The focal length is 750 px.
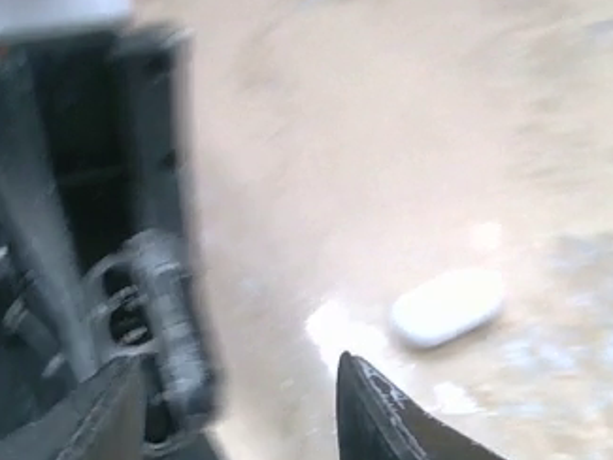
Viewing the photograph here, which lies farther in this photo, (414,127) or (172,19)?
(172,19)

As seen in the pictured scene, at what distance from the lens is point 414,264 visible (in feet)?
1.687

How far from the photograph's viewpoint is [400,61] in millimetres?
634

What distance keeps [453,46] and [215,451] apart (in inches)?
15.19

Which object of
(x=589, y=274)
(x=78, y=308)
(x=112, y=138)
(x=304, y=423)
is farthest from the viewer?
(x=589, y=274)

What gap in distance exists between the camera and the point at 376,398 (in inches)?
4.48

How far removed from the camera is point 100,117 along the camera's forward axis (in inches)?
10.28

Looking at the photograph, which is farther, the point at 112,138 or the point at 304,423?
the point at 304,423

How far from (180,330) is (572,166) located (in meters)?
0.408

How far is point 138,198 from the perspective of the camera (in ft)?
0.824

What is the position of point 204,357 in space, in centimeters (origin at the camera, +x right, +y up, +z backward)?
(-3.0, -3.7, -21.3)

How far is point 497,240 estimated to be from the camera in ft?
1.700

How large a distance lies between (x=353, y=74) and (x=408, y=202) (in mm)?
143

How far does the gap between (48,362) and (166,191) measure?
29.5cm

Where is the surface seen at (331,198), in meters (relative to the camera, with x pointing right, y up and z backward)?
(0.017, 0.022, -0.557)

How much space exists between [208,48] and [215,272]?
245 millimetres

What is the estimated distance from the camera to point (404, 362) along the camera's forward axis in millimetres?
472

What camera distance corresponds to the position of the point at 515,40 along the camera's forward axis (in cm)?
63.1

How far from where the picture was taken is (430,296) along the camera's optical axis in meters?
0.470

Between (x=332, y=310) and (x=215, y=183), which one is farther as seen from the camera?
(x=215, y=183)

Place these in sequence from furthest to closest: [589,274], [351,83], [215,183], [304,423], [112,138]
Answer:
[351,83] → [215,183] → [589,274] → [304,423] → [112,138]

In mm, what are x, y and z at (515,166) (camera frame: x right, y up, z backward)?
(150, 45, -553)

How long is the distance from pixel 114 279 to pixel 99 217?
0.047m
